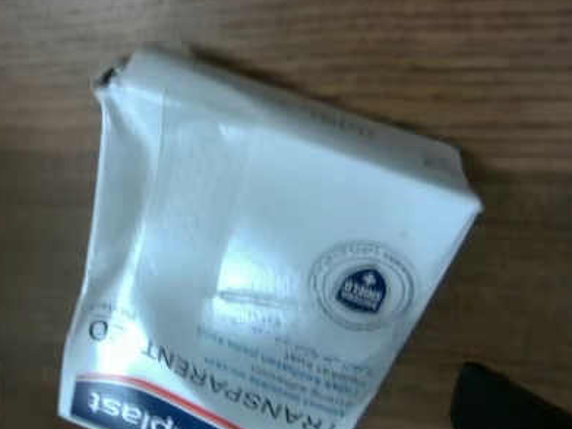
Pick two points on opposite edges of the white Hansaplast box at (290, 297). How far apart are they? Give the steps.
Real size: about 7.7 cm
Edges: (92, 228), (406, 338)
Size in pixels = sqrt((406 - 92)^2 + (338 - 228)^2) = 333 px
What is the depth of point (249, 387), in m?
0.12
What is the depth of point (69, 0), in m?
0.11
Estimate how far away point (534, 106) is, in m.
0.10
